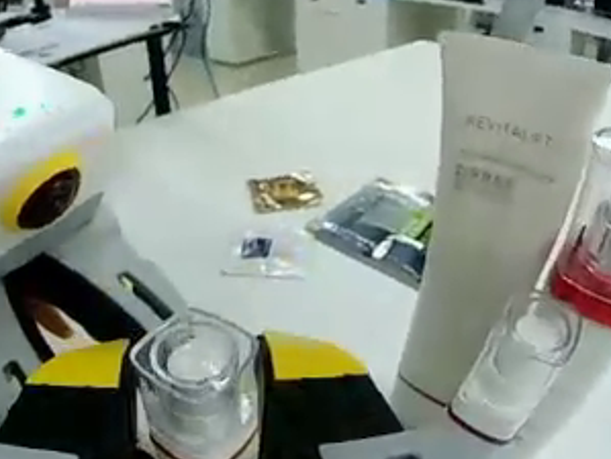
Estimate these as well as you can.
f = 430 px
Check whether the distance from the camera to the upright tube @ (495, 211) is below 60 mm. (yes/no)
no

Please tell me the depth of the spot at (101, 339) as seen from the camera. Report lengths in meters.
about 0.147 m

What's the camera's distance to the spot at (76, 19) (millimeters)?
about 676 mm

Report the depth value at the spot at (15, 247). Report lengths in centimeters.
about 10.7 cm

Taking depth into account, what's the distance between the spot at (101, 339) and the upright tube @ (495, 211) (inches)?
about 5.9 in

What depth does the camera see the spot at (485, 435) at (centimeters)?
about 12.6 cm

